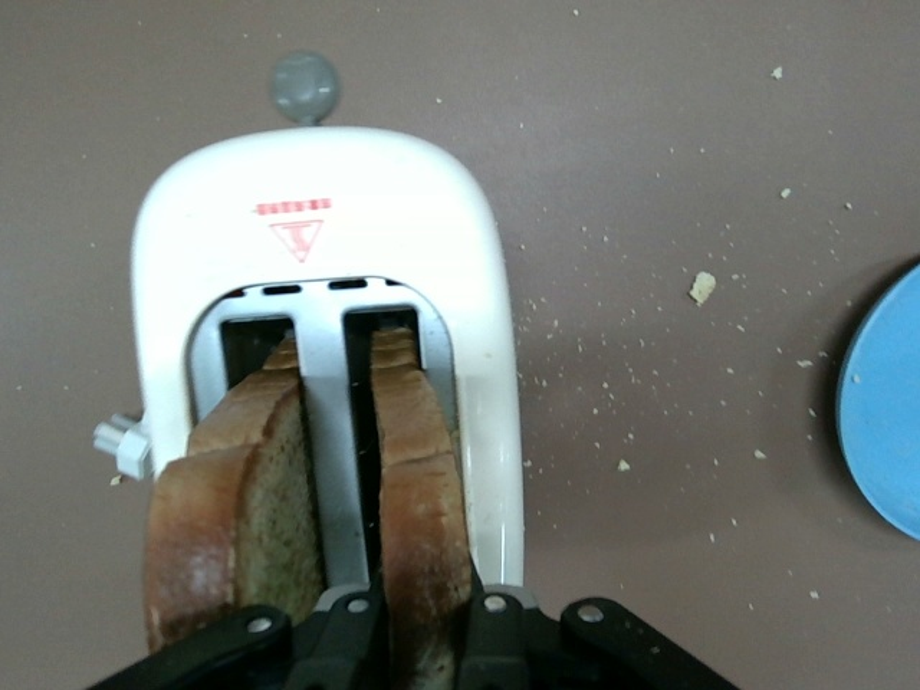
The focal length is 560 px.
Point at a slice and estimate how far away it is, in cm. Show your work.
Position in the image: (417, 460)
Opposite edges: (380, 510), (463, 506)
Span in pixels = sqrt((463 - 380)**2 + (510 - 506)**2) = 83 px
True span ~ 1.8 cm
Depth = focal length * true span / span in pixels = 560 * 1.8 / 83 = 12.1 cm
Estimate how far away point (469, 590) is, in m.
0.123
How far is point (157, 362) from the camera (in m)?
0.184
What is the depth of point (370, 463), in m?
0.205
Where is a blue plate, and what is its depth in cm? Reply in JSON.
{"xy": [884, 417], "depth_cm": 35.3}
